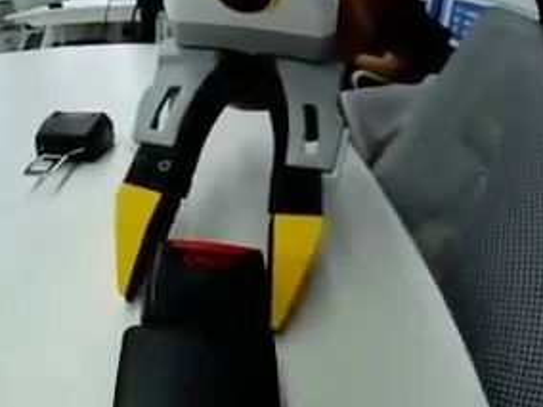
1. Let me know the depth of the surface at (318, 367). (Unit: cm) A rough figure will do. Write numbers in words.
Sixteen centimetres.
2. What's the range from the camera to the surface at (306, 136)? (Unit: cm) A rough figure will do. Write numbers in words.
Eighteen centimetres.
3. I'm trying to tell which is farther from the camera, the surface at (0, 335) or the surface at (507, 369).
The surface at (507, 369).
